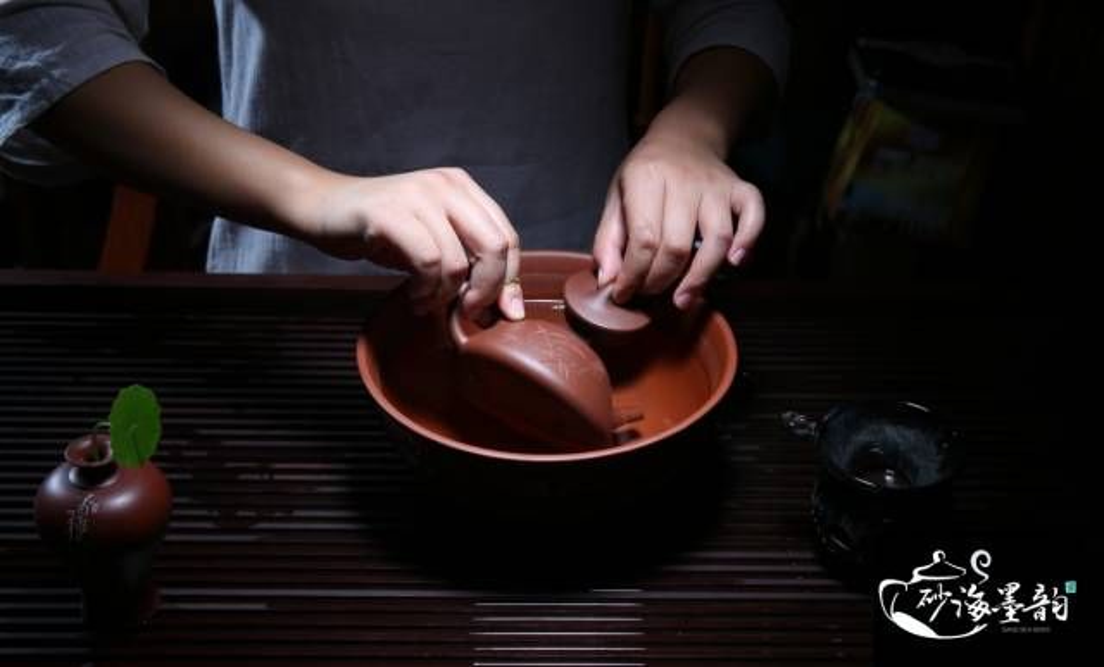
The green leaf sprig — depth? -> ~35.4 in.
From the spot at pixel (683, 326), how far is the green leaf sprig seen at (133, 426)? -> ~12.9 in.
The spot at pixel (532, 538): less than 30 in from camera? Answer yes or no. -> No.
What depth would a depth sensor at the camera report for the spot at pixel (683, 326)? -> ~40.7 in.
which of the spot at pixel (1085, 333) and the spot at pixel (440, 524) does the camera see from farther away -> The spot at pixel (1085, 333).
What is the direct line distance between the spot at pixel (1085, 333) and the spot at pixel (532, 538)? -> ~16.0 in.
